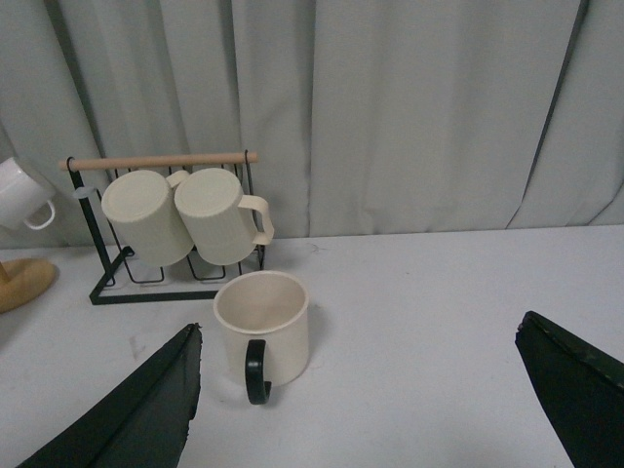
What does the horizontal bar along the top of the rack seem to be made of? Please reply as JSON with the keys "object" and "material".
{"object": "top bar of the rack", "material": "wood"}
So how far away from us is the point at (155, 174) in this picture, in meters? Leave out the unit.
0.438
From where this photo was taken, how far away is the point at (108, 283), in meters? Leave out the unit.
0.538
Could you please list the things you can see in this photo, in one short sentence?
There are several pale mugs, a dark metal rack with a wooden bar, a round wooden base, a white tabletop, a light grey curtain and two dark gripper fingers.
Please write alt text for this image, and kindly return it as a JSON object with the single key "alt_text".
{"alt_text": "A robot gripper's view of a white table with a cream mug standing in front of a drying rack, more mugs behind it, and a pale curtain in the background."}
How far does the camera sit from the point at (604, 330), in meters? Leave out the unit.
0.450
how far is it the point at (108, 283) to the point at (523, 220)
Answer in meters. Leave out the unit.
0.643
